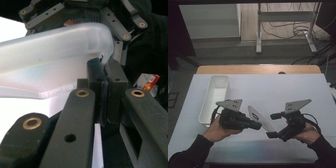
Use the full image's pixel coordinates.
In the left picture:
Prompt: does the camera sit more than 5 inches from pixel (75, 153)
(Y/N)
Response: N

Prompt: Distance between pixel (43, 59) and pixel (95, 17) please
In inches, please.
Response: About 4 inches, straight-line.

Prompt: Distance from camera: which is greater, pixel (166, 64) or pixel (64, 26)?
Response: It's pixel (166, 64).

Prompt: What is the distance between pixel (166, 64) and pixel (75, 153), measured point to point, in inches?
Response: Looks like 15 inches.

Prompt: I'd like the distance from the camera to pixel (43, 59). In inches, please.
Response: 4 inches or so.

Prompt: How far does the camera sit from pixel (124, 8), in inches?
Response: Somewhere near 7 inches.

